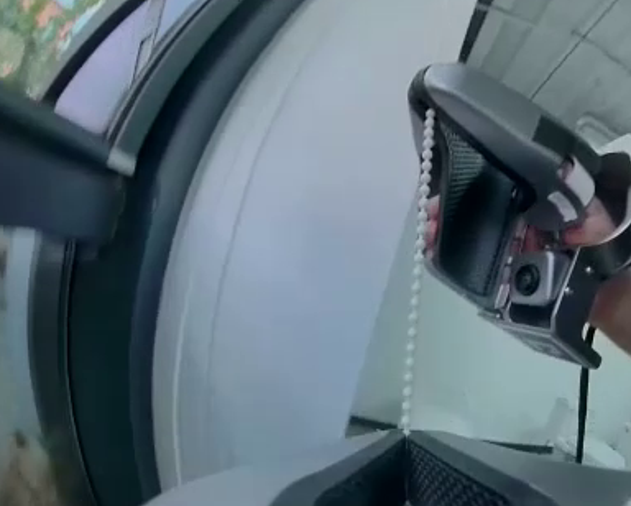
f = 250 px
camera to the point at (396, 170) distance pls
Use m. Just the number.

0.231

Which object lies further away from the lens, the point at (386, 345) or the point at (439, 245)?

point at (386, 345)

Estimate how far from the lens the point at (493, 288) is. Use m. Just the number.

0.132

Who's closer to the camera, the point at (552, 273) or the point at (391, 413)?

point at (552, 273)

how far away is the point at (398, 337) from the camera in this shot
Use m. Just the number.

1.566

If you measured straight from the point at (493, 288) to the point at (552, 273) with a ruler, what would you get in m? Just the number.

0.044

